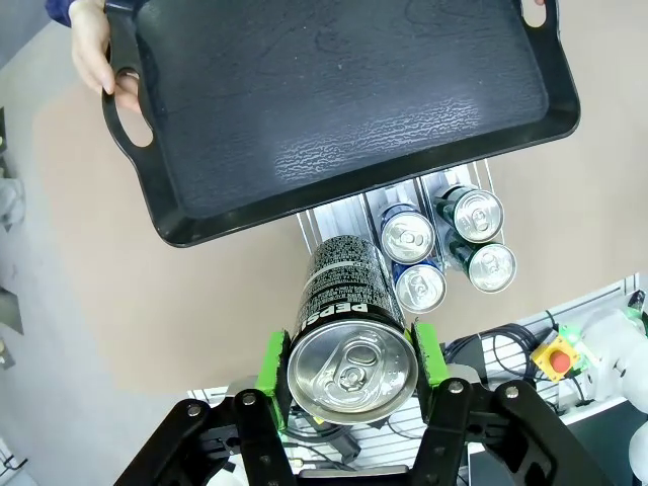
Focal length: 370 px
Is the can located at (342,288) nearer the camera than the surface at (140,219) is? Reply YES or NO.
YES

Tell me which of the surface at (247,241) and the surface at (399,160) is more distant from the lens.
the surface at (247,241)

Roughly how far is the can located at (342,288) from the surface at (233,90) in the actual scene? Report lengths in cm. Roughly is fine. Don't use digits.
twenty-four centimetres

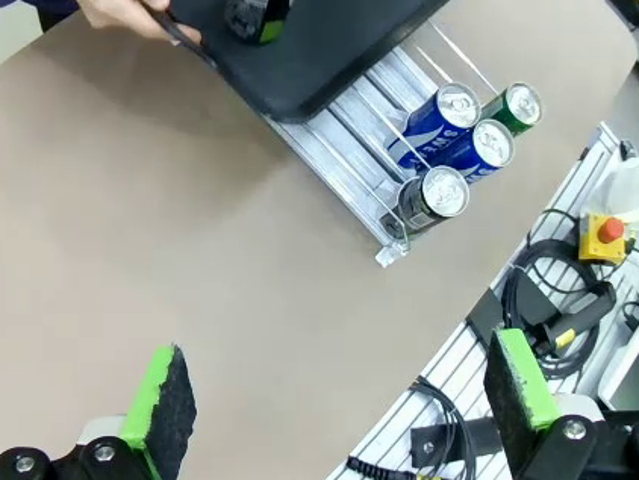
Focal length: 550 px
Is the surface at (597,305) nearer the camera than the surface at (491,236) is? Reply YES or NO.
NO

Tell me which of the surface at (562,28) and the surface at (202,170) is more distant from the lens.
the surface at (562,28)

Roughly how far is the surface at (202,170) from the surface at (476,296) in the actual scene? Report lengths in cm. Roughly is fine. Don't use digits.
thirty-six centimetres

